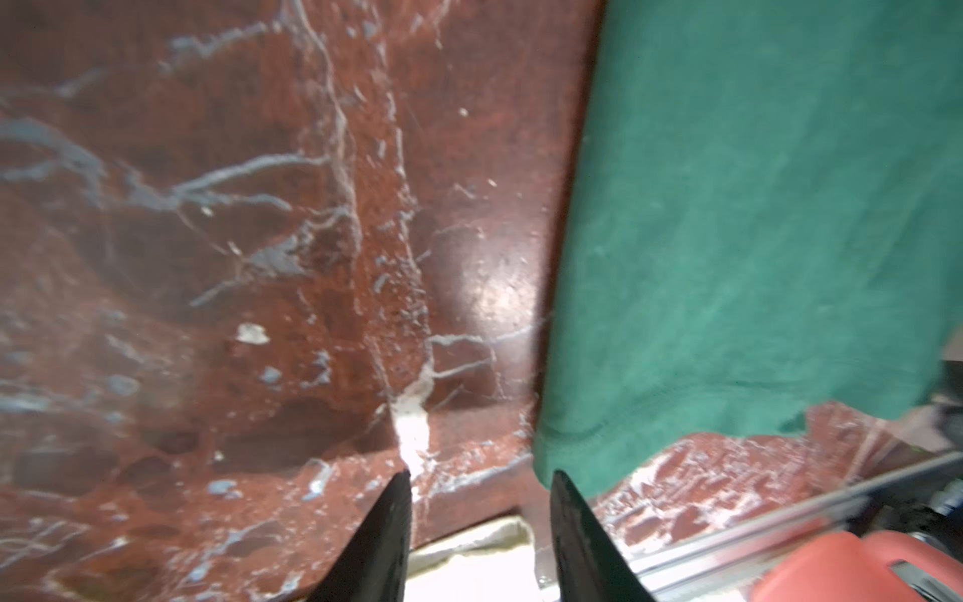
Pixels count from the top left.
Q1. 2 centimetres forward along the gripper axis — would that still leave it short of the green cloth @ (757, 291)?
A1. yes

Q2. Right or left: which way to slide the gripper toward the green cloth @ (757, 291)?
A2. right

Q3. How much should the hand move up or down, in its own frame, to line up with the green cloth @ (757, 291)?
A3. up: 3.9 centimetres

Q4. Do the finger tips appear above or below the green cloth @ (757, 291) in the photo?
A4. below

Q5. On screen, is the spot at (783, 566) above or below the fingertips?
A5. below

